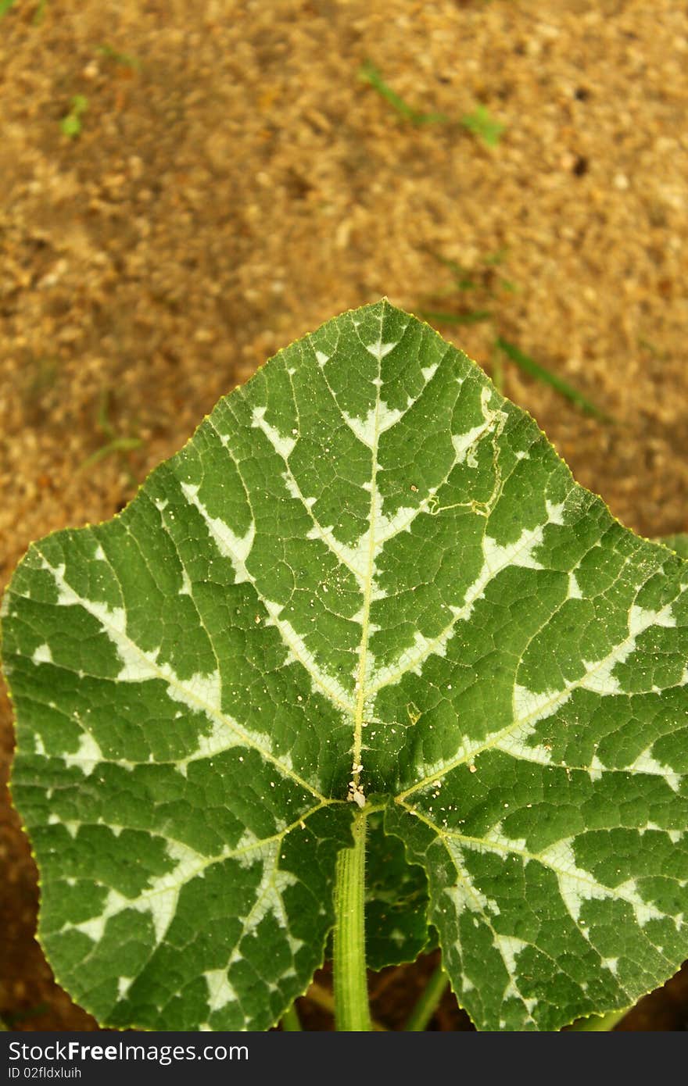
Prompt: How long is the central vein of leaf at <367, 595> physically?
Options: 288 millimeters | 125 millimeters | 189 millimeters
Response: 125 millimeters

